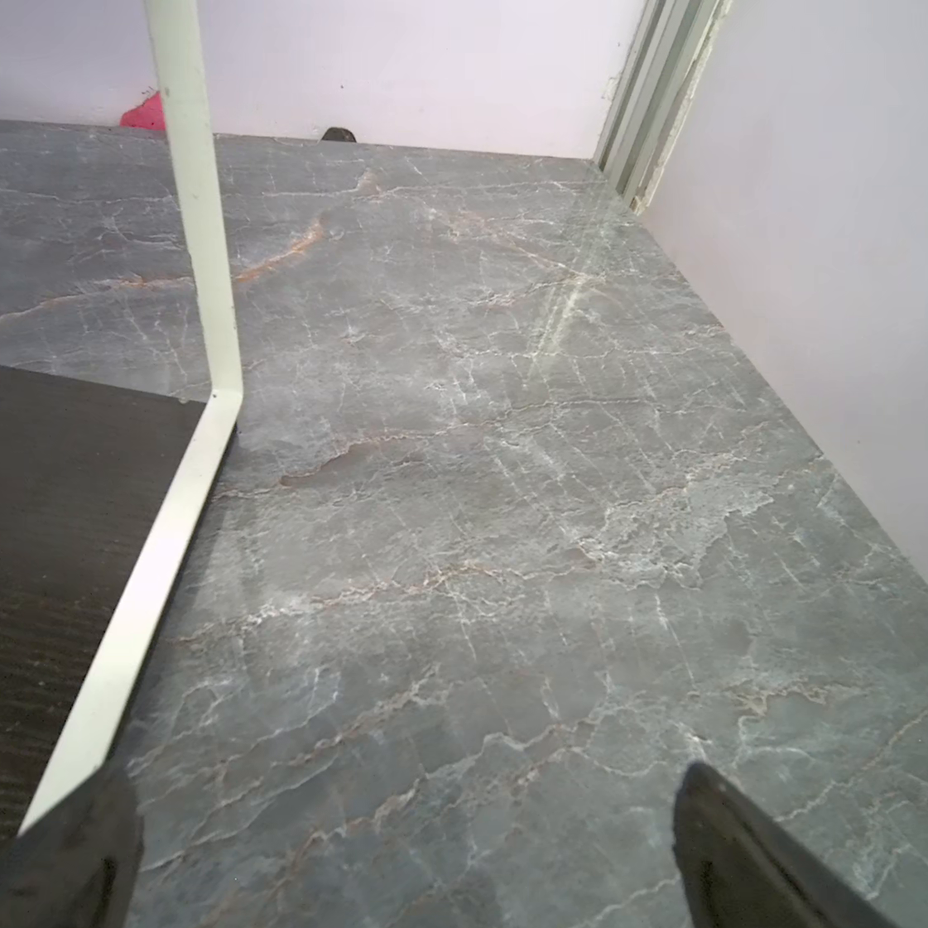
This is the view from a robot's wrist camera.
In the gripper's frame of reference, is the thin corner post @ 203,216 up or down from the jaws' axis, and how much in cm? 8.0 up
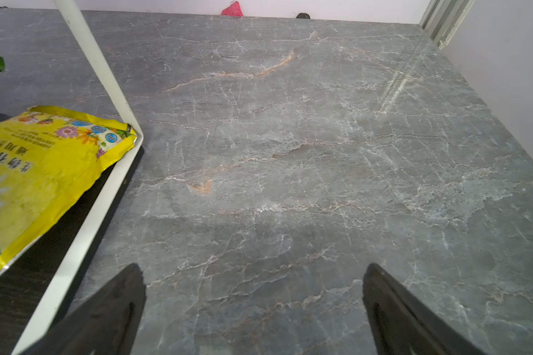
In the gripper's frame of reference, is the round white shelf post @ 78,32 up or down from the jaws' axis, and how much in cm? 8.5 up
